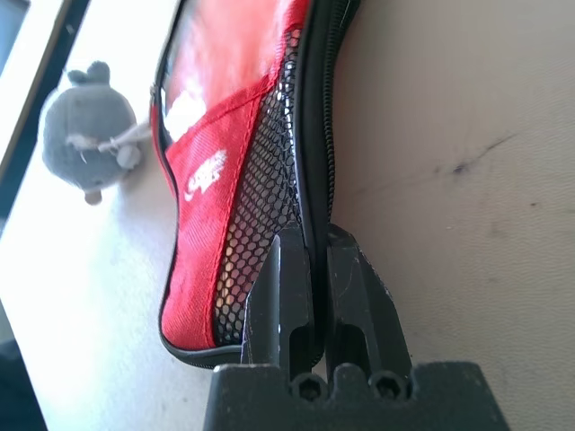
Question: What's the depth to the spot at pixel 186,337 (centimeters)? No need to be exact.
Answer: Around 14 centimeters

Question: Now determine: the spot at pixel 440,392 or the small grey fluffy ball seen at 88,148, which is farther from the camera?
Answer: The small grey fluffy ball seen at 88,148

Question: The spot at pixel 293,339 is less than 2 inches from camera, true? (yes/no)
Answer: No

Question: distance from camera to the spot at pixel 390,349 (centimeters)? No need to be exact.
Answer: Around 7 centimeters

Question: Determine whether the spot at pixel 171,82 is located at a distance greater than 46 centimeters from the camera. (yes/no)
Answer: No

